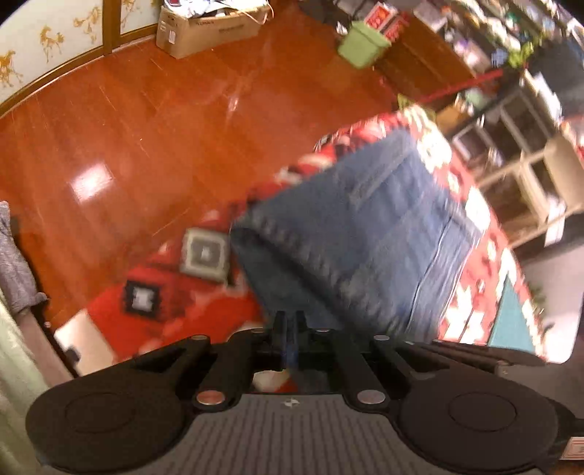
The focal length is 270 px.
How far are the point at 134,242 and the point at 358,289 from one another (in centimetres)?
63.9

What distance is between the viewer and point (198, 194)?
733mm

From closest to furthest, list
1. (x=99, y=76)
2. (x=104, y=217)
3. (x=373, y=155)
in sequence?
(x=373, y=155) → (x=104, y=217) → (x=99, y=76)

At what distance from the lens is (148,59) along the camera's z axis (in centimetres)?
78.8

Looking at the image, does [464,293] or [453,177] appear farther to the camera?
[453,177]

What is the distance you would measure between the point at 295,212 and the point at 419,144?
278 mm

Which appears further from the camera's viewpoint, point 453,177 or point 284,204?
point 453,177

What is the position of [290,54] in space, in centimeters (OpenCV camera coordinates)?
(-0.8, -101.7, 111.4)

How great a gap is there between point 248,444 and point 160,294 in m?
0.142

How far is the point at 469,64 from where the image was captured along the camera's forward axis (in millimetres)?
995

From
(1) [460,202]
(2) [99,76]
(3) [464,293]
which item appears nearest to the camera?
(3) [464,293]

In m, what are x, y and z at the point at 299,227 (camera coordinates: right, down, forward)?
(0.005, -0.018, 0.179)

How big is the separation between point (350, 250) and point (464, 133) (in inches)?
73.49

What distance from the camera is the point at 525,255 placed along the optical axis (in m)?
1.279

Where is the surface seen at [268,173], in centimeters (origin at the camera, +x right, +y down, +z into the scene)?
(-7.4, -26.1, 84.8)

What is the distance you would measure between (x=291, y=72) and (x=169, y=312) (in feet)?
4.151

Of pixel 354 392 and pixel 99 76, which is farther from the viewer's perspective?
pixel 99 76

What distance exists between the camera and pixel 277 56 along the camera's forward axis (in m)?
1.073

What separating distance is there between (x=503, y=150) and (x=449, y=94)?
53.0 cm

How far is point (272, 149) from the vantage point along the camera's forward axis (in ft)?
2.896

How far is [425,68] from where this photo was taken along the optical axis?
3.871 feet

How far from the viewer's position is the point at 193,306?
16.8 cm

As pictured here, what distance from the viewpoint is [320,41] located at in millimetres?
1281
